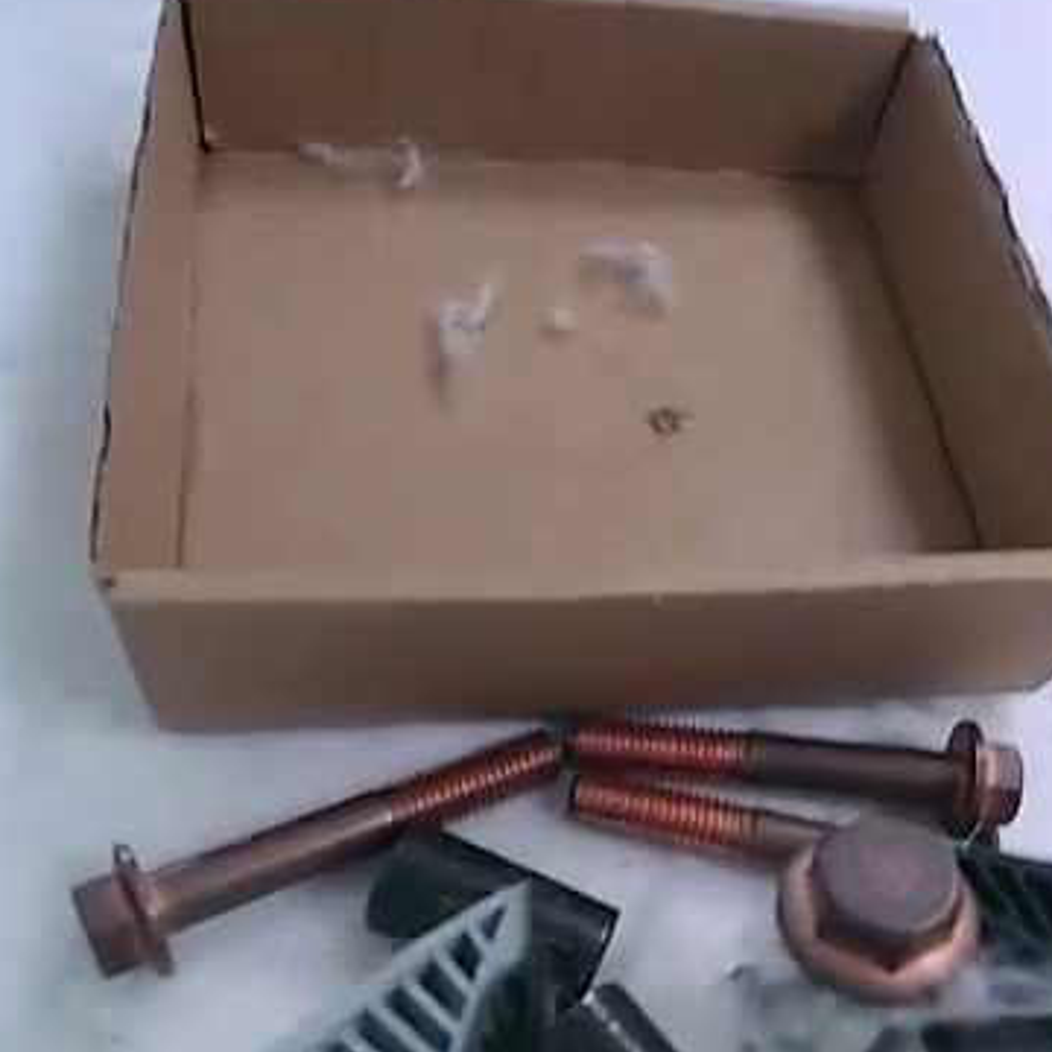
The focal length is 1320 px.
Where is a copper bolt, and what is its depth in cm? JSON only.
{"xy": [135, 907], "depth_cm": 18.7}
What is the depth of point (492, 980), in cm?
11.1
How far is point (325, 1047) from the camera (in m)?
0.10
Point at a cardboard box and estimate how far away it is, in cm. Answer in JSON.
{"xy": [337, 539], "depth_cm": 23.9}
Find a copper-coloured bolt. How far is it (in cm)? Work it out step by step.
Pixel: (875, 907)
Edge pixels: (789, 947), (964, 882)
Apparent size = sqrt((964 - 789)^2 + (947 - 882)^2) = 187 px
Real size: about 2.0 cm
Distance = focal length * real size / apparent size = 1320 * 2.0 / 187 = 14.1 cm
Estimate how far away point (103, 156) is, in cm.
29.0
